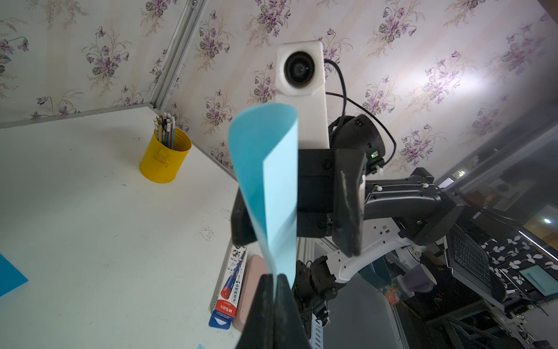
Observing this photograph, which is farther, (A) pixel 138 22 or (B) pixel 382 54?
(B) pixel 382 54

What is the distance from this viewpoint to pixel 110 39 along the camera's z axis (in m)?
0.50

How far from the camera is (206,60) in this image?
2.355ft

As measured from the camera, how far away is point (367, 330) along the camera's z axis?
67.0 centimetres

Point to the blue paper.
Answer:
[272,169]

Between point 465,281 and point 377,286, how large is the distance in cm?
33.6

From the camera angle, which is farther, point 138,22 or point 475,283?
point 475,283

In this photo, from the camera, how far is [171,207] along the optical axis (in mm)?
508

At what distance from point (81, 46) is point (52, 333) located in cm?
54.1

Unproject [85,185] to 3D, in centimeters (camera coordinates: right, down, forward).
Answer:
(-40.2, 2.6, 41.1)

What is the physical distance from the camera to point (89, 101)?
1.810 ft

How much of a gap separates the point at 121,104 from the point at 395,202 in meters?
0.84

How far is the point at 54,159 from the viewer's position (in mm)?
408

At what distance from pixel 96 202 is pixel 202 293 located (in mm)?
282

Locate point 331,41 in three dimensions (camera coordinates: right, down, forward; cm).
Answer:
(18.4, -40.3, 64.5)

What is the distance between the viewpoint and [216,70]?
0.73m

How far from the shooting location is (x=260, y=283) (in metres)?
0.09

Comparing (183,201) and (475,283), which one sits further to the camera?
(475,283)
